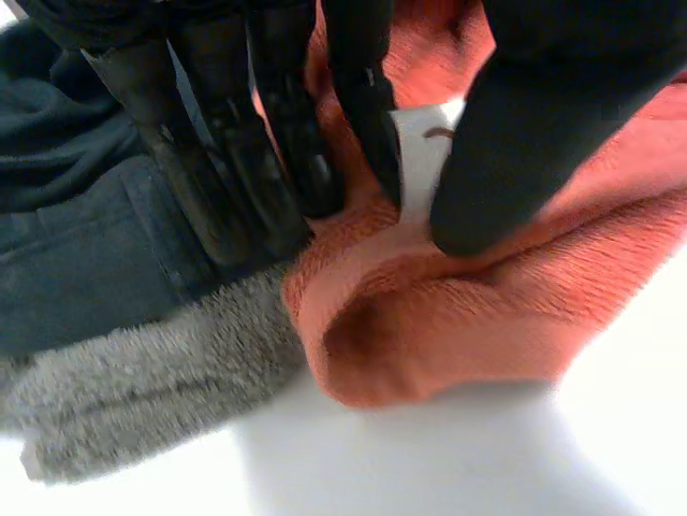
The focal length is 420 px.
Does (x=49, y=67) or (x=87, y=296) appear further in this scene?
(x=49, y=67)

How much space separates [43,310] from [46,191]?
4.7 centimetres

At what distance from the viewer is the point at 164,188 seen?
157 millimetres

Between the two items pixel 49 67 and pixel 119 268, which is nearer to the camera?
pixel 119 268

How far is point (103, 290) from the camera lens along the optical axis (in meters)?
0.15

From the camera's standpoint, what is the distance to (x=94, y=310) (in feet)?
0.50

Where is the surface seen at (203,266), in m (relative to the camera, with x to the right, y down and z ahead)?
(-0.052, 0.002, 0.155)

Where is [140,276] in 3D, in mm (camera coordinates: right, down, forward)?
(-74, 6, 153)

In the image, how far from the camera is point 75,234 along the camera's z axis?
0.15 m

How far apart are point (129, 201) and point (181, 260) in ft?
0.10

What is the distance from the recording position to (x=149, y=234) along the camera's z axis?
0.500ft

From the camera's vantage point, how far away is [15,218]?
0.15m

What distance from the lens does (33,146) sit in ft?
0.64

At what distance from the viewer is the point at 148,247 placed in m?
0.15

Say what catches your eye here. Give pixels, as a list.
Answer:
- grey fuzzy cloth (150,371)

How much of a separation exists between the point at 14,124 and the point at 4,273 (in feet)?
0.29

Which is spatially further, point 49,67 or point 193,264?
point 49,67

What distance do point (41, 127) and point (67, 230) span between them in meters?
0.08
